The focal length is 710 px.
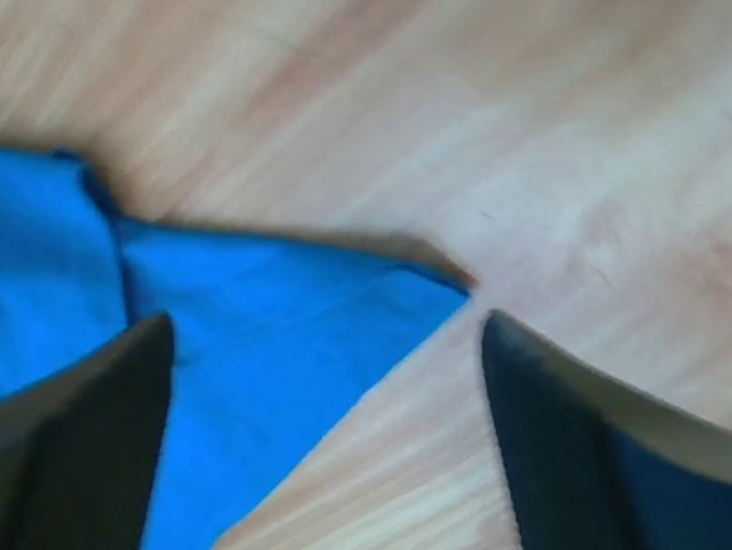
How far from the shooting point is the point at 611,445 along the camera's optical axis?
8.1cm

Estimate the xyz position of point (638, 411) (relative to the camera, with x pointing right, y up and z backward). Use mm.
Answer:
(35, -17, -93)

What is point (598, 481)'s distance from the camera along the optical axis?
8.4 centimetres

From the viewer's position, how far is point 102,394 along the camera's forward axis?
98 millimetres

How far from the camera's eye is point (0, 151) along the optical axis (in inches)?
11.30

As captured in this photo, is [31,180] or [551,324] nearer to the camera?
[551,324]

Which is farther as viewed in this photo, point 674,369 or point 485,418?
point 485,418

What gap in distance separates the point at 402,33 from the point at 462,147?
1.58 inches

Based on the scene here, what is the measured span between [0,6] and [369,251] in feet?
0.583

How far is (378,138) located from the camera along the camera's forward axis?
23.1cm

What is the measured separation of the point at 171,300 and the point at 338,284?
0.250ft

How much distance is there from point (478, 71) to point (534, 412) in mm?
130

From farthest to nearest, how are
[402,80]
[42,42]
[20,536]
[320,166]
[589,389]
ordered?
1. [42,42]
2. [320,166]
3. [402,80]
4. [589,389]
5. [20,536]

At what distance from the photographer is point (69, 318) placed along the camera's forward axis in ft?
1.008

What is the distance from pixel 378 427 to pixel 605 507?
207mm

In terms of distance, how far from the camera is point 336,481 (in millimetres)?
307

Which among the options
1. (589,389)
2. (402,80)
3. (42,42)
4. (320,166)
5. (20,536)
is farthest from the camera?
(42,42)

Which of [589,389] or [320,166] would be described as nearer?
[589,389]

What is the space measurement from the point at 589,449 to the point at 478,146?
14.7 cm

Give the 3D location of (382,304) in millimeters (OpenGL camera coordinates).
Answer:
(6, -10, -253)

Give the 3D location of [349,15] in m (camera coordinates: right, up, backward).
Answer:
(-0.005, 0.082, -0.217)

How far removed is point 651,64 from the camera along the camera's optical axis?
0.192 metres

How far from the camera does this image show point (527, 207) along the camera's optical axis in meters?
0.223
